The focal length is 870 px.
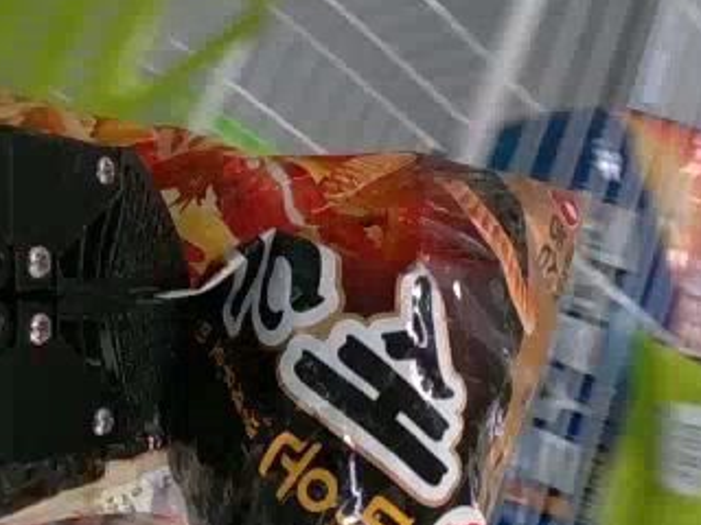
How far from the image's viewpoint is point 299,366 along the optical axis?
0.543 feet

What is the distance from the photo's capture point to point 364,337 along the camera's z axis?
0.538 ft

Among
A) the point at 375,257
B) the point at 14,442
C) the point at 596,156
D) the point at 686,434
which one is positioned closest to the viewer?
the point at 14,442

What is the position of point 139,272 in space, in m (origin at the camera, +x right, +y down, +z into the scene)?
(-0.039, 0.002, 0.168)

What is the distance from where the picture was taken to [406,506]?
164 mm

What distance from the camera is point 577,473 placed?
432mm

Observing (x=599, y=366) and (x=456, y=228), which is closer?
(x=456, y=228)

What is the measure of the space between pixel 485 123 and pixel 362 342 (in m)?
0.194

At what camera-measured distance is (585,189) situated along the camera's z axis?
45.6 cm

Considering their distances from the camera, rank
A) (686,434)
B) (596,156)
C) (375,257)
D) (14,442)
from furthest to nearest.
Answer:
(596,156)
(686,434)
(375,257)
(14,442)

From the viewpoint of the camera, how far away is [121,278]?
6.39 inches

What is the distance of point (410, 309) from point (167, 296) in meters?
0.047

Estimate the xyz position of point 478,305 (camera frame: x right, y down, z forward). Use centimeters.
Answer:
(2.7, 0.9, 17.8)

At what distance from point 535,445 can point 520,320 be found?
0.262 m

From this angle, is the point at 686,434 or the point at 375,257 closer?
the point at 375,257

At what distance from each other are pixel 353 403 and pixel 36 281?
0.192ft

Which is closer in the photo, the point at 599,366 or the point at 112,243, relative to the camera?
the point at 112,243

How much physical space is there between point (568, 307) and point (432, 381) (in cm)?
29.7

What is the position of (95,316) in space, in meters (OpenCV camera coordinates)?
(-0.043, 0.009, 0.154)

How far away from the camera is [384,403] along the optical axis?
16.3cm

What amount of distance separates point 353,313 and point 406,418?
0.022 metres

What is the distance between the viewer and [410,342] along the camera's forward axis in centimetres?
16.4

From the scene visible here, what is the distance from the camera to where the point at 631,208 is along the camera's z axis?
456 millimetres
